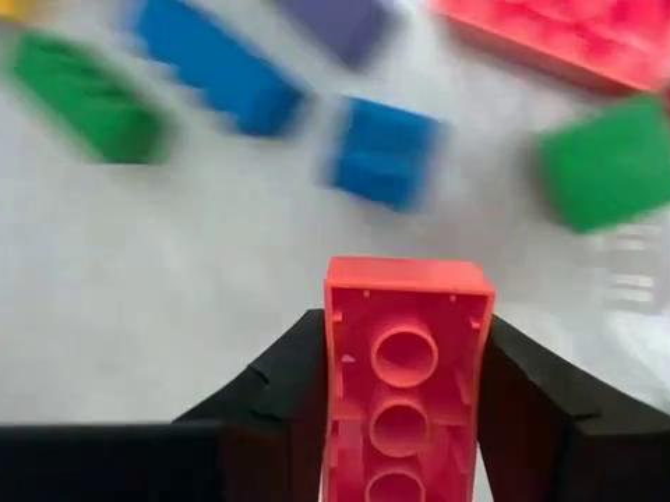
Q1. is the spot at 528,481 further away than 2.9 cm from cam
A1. yes

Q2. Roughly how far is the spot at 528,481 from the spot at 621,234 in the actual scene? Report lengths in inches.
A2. 4.4 in

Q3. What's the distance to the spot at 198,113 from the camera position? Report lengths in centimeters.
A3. 20.2 cm

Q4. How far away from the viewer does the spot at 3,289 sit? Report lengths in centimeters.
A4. 27.2 cm

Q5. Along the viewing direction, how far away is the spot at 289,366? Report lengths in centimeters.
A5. 7.3 cm

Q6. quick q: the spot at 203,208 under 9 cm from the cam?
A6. no

